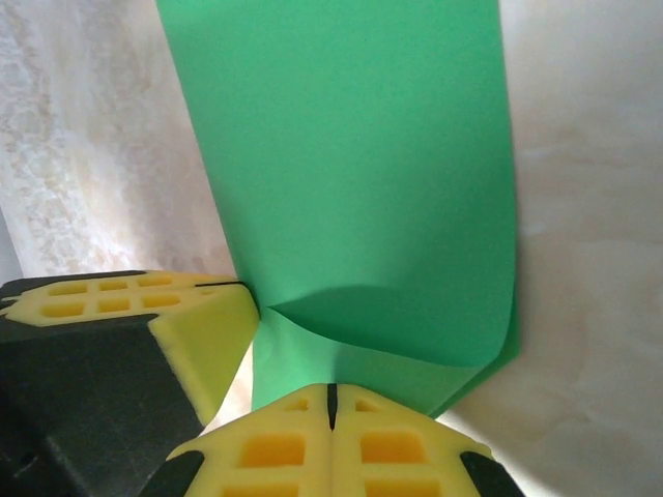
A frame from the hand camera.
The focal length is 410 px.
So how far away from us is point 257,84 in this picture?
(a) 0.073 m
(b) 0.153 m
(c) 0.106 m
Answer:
c
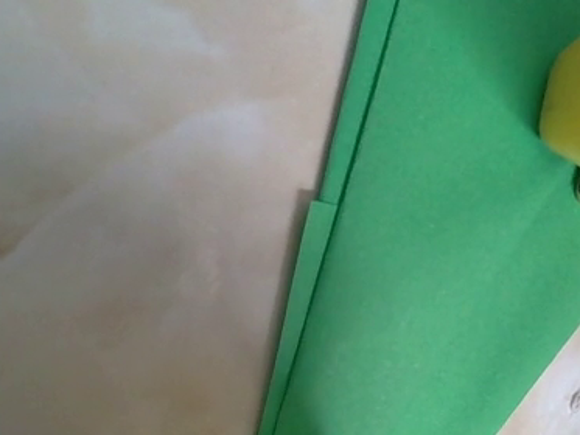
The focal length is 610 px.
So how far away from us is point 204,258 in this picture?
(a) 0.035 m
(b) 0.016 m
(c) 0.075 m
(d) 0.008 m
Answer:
c
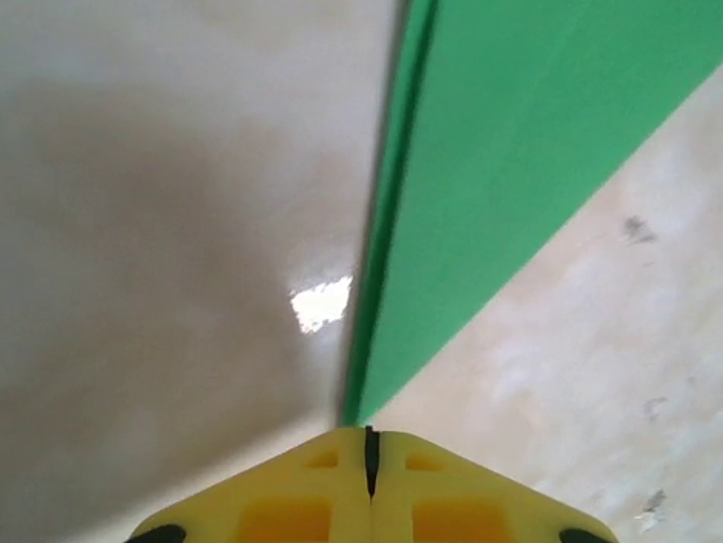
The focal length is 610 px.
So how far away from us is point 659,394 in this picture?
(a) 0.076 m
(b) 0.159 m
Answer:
b
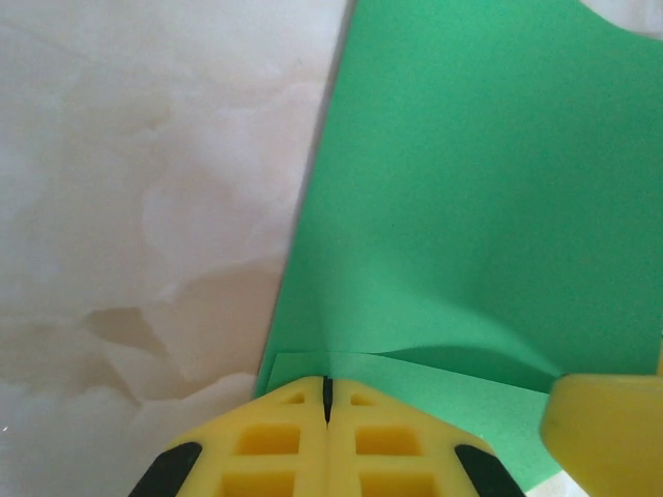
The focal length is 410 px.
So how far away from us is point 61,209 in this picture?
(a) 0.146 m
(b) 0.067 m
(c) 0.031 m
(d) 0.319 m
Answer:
b
